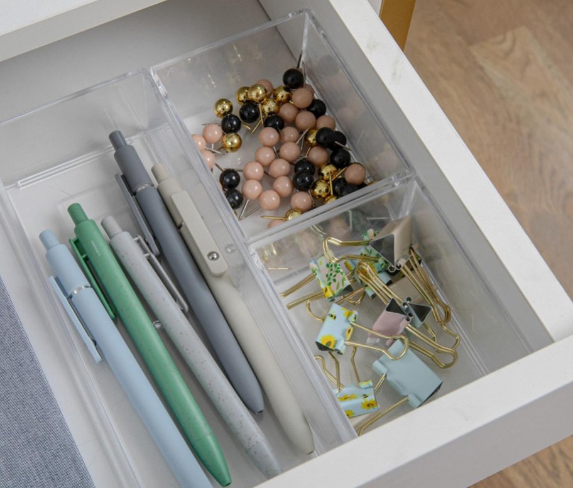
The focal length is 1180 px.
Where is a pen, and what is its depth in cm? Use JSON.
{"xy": [234, 309], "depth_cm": 48.6}
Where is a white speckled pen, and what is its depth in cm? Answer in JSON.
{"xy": [192, 350], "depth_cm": 47.3}
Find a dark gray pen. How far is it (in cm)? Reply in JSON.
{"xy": [187, 274], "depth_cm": 49.0}
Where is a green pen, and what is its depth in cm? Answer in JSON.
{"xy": [148, 341], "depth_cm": 47.1}
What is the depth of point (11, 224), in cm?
49.6
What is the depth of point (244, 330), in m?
0.48
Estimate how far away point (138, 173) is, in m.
0.51
